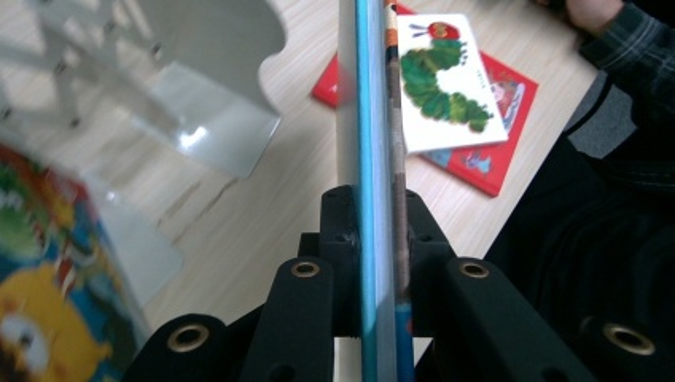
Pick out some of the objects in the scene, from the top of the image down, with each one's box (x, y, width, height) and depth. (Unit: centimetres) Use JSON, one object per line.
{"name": "white metal bookend", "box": [24, 0, 261, 177], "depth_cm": 37.9}
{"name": "white caterpillar book", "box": [398, 14, 110, 140], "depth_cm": 40.3}
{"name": "red book", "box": [312, 53, 226, 144], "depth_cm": 40.5}
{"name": "colorful picture book", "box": [0, 143, 146, 239], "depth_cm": 23.4}

